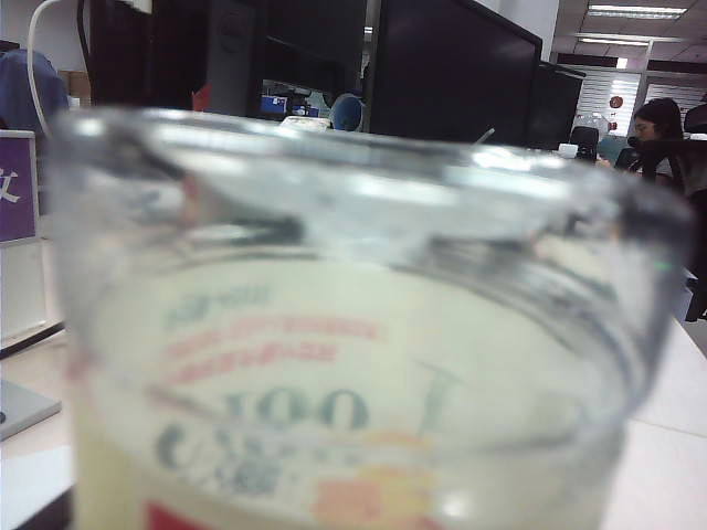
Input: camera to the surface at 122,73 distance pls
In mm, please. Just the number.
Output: 686
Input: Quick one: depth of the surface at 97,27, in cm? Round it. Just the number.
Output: 66
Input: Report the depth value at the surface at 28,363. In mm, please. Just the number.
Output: 380
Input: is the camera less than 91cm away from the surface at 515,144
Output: No.
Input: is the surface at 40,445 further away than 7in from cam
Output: Yes.
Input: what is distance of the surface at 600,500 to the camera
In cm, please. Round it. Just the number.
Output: 30
